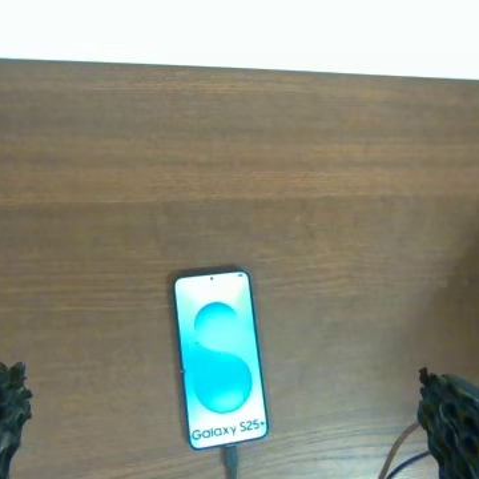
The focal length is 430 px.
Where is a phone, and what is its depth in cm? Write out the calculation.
Position in the image: (214, 308)
Opposite edges: (211, 274), (229, 443)
Span in pixels = √((229 − 211)² + (443 − 274)²) = 170 px
Physical span ≈ 15.7 cm
Distance from the camera = focal length × physical span ÷ span in pixels = 430 × 15.7 ÷ 170 = 39.7 cm
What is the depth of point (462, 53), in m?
0.486
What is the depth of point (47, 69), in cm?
43.1
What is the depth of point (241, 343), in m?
0.412
